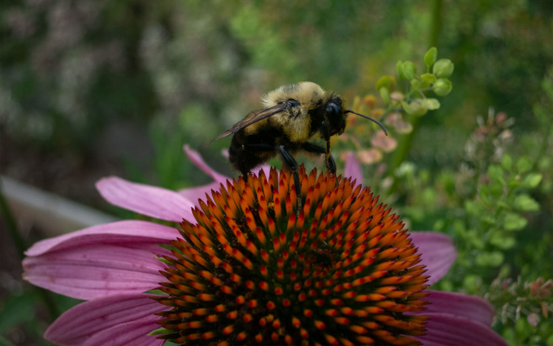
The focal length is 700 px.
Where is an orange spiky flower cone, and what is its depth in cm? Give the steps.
Position in the image: (292, 267)
Opposite edges: (164, 271), (423, 267)
Apparent span = sqrt((423 - 164)**2 + (271 - 267)**2) = 259 px
Actual span ~ 3.0 cm
Distance from the camera = focal length * actual span / apparent span = 700 * 3.0 / 259 = 8.1 cm
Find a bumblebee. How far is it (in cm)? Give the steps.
Position in the image: (289, 128)
Opposite edges: (208, 143), (369, 117)
Apparent span = sqrt((369 - 208)**2 + (143 - 117)**2) = 163 px
Actual span ~ 2.1 cm
Distance from the camera = focal length * actual span / apparent span = 700 * 2.1 / 163 = 9.0 cm
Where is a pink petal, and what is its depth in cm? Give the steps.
Position in the image: (107, 235)
Opposite edges: (25, 252), (174, 228)
Apparent span = sqrt((174 - 25)**2 + (252 - 228)**2) = 151 px
Actual span ~ 1.9 cm
Distance from the camera = focal length * actual span / apparent span = 700 * 1.9 / 151 = 8.8 cm
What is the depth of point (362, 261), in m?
0.082
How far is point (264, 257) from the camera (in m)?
0.080
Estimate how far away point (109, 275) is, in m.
0.087
